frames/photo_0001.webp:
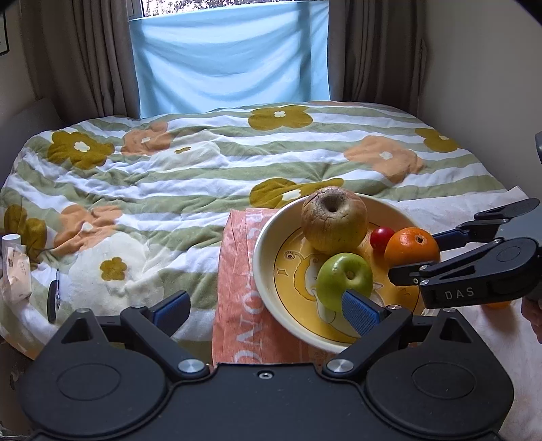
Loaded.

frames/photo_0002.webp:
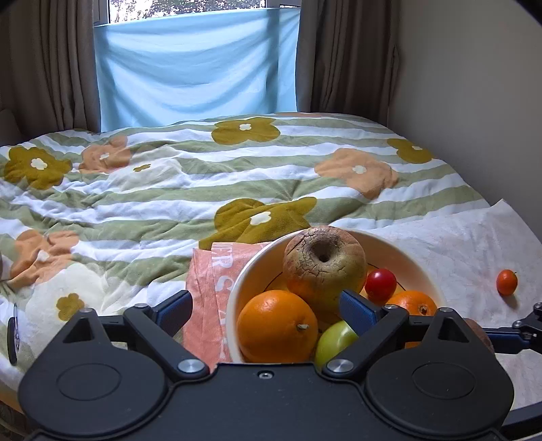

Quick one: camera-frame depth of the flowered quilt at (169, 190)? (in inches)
The camera is separated from the flowered quilt at (169, 190) by 27.0 in.
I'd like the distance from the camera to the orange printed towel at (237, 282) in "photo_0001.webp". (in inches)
The orange printed towel at (237, 282) in "photo_0001.webp" is at a depth of 9.9 in.
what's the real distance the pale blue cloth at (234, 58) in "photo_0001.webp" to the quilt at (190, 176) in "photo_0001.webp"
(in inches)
The distance separating the pale blue cloth at (234, 58) in "photo_0001.webp" and the quilt at (190, 176) in "photo_0001.webp" is roughly 35.6 in.
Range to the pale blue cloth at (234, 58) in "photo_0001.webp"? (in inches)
The camera is separated from the pale blue cloth at (234, 58) in "photo_0001.webp" by 45.2 in.
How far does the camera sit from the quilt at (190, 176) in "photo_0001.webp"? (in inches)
Seen from the camera, the quilt at (190, 176) in "photo_0001.webp" lies at a depth of 29.5 in.
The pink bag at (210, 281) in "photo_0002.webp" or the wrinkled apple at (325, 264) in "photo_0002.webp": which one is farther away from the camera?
Of the pink bag at (210, 281) in "photo_0002.webp" and the wrinkled apple at (325, 264) in "photo_0002.webp", the more distant from the viewpoint is the pink bag.
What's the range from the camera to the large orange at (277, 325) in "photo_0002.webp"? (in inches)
Measured from the camera, the large orange at (277, 325) in "photo_0002.webp" is 6.3 in away.
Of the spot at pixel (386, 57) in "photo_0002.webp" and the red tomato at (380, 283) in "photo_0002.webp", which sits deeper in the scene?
In terms of distance to the camera, between the spot at pixel (386, 57) in "photo_0002.webp" and the red tomato at (380, 283) in "photo_0002.webp" the larger belongs to the spot at pixel (386, 57) in "photo_0002.webp".
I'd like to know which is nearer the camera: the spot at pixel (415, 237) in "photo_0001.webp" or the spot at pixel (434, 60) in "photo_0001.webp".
Of the spot at pixel (415, 237) in "photo_0001.webp" and the spot at pixel (434, 60) in "photo_0001.webp", nearest the camera position is the spot at pixel (415, 237) in "photo_0001.webp".
